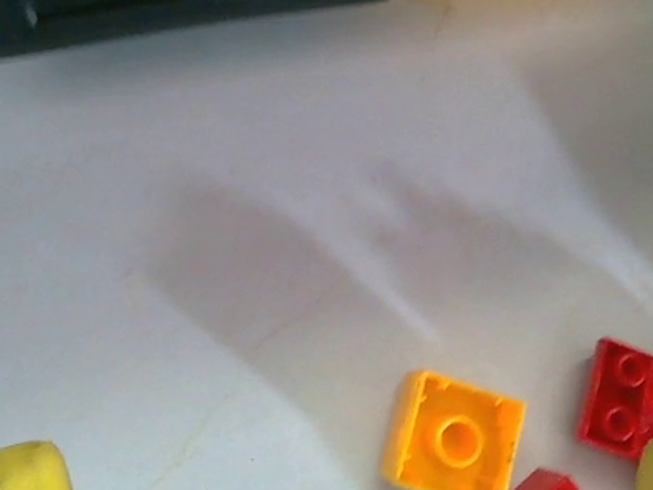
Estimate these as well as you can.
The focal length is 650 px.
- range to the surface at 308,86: 22 cm
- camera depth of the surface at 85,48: 21 cm
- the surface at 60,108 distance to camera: 20 cm
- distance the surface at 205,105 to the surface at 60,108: 5 cm
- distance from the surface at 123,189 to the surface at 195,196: 2 cm
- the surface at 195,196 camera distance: 20 cm
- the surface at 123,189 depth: 20 cm
